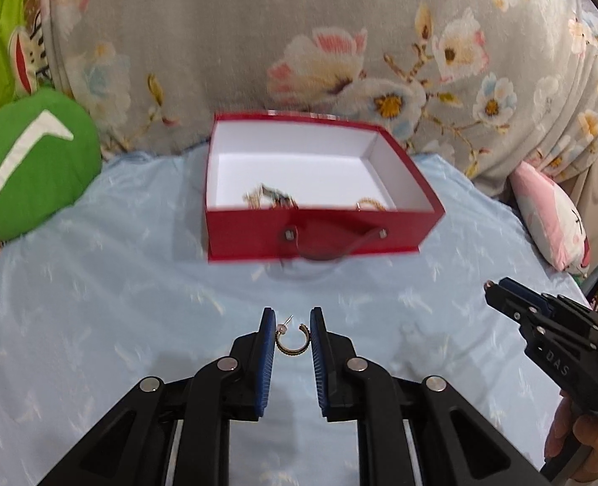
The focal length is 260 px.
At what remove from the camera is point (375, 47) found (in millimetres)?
369

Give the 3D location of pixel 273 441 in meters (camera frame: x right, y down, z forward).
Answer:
(-0.020, 0.169, 0.172)

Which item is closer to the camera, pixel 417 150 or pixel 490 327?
pixel 490 327

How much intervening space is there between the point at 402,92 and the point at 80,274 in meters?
0.653

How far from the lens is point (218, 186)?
402 mm

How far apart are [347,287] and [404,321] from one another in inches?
3.33

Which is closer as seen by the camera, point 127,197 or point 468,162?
point 127,197

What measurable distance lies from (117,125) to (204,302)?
0.444 metres

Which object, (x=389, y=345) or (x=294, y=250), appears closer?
(x=389, y=345)

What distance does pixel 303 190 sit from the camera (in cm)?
43.0

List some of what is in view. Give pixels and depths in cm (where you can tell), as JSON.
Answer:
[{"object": "red box", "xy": [313, 233], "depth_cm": 31.2}, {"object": "pink pillow", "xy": [552, 222]}, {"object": "gold hoop earring", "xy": [291, 341]}, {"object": "grey floral cushion", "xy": [333, 58], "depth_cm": 38.4}, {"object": "green round cushion", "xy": [23, 164]}, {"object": "blue palm-print cloth", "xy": [124, 311], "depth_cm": 23.5}]

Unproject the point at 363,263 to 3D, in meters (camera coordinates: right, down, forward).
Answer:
(0.092, 0.028, 0.357)

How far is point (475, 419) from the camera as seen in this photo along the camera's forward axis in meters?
0.043

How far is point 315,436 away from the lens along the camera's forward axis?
0.590 feet

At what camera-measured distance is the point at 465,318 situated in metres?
0.303

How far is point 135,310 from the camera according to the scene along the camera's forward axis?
0.240 meters

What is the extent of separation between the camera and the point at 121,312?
23.3 cm

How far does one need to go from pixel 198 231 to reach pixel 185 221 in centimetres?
3.2
